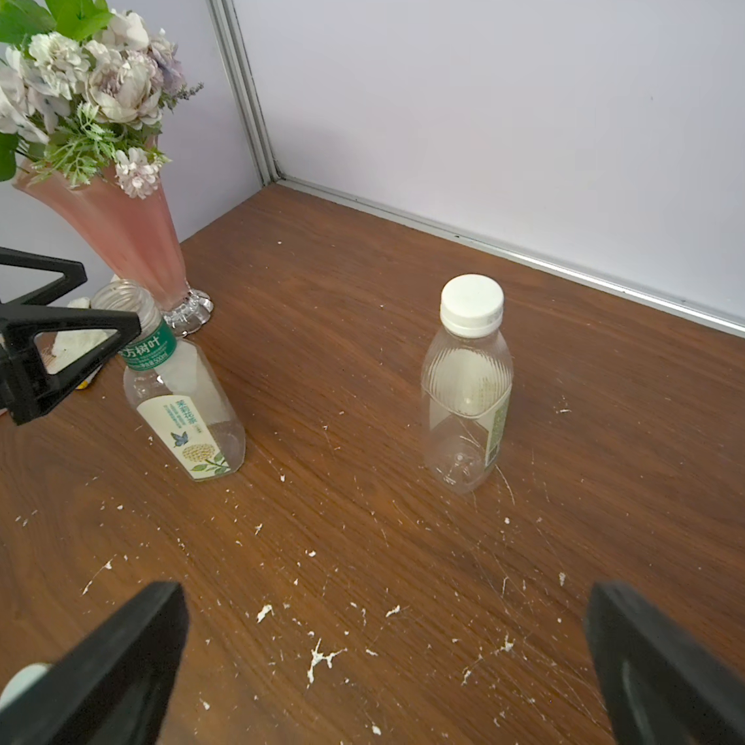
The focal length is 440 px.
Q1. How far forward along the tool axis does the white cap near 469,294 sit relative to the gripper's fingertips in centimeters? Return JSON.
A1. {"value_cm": 21.6}

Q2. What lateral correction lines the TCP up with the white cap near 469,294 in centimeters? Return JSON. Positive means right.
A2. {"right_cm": 6.6}

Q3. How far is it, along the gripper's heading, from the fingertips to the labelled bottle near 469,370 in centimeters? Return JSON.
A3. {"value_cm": 21.1}

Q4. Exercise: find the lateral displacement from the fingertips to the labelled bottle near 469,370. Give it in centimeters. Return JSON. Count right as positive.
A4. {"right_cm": 7.0}

